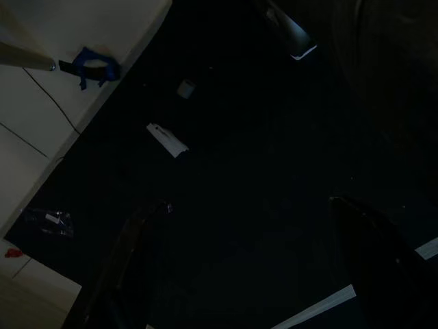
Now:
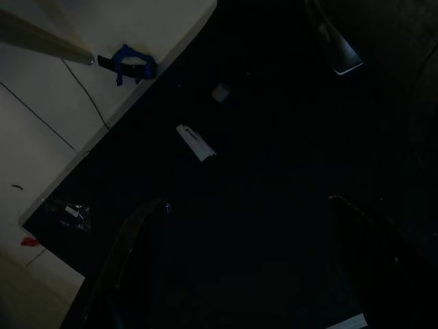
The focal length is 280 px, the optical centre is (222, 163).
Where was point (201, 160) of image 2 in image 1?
[175, 156]
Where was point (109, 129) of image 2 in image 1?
[79, 133]
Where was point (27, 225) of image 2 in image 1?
[8, 237]
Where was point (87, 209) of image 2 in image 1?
[67, 215]
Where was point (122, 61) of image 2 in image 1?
[84, 64]
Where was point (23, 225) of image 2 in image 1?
[5, 237]
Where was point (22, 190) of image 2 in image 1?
out of view
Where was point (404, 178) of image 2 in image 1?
[370, 157]
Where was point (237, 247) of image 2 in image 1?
[220, 238]
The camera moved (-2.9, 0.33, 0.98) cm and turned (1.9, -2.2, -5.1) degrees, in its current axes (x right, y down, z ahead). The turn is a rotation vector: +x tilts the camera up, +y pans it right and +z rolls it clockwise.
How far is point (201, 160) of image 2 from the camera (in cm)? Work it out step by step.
Same point in image 1: (175, 156)
Lens distortion: small
Without the rotation = (175, 156) rotated by (-1.9, 2.2, 5.1) degrees = (186, 162)
Parallax in x = 186 - 201 = -15 px
Pixels from centre = 186 - 222 = -36 px
Depth = (focal length * move right - pixels from centre * move ahead) / parallax = (280 * (-2.9) - (-36) * 0.98) / (-15) = (-812 - (-35.28)) / (-15) = -776.72 / (-15) = 51.8 cm
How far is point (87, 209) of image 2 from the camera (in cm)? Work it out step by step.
Same point in image 1: (67, 215)
Lens distortion: small
Without the rotation = (67, 215) rotated by (-1.9, 2.2, 5.1) degrees = (76, 210)
Parallax in x = 76 - 87 = -11 px
Pixels from centre = 76 - 222 = -146 px
Depth = (focal length * move right - pixels from centre * move ahead) / parallax = (280 * (-2.9) - (-146) * 0.98) / (-11) = (-812 - (-143.08)) / (-11) = -668.92 / (-11) = 60.8 cm
